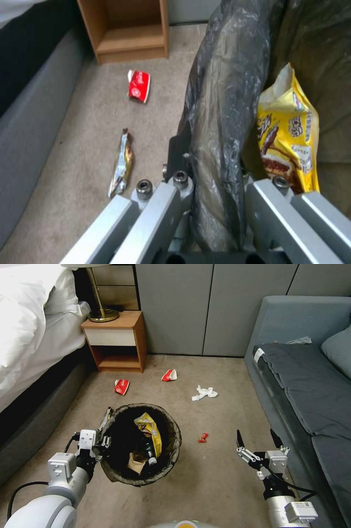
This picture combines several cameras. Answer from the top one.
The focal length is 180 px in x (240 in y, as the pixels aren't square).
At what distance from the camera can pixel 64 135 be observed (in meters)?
0.771

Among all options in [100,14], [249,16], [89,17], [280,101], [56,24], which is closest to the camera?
[249,16]

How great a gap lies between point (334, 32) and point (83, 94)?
0.964m

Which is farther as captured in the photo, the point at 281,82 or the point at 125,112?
the point at 125,112

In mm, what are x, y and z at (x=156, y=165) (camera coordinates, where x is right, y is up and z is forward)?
(-69, -78, 655)

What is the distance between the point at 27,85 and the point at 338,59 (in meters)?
0.819

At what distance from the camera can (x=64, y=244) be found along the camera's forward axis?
0.529m

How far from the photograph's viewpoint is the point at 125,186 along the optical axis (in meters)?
0.605

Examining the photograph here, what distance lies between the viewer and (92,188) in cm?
62.5

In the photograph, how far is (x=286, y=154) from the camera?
24.1 centimetres

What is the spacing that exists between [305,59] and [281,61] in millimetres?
26

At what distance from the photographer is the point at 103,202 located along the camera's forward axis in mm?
592

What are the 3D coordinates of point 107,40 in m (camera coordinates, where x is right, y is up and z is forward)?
(-0.396, 0.414, 1.048)

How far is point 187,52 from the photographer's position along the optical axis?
1048mm

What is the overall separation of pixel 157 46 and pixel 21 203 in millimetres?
780

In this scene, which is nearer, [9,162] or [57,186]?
[9,162]

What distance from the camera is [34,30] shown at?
2.116 feet

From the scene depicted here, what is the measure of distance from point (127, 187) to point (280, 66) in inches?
20.76

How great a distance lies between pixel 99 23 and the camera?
1040 millimetres

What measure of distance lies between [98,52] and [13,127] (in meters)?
0.563

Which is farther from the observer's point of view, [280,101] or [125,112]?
[125,112]

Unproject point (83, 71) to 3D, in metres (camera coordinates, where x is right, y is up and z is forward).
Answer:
(-0.524, 0.274, 1.025)

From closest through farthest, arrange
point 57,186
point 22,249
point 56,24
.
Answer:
point 22,249 < point 57,186 < point 56,24
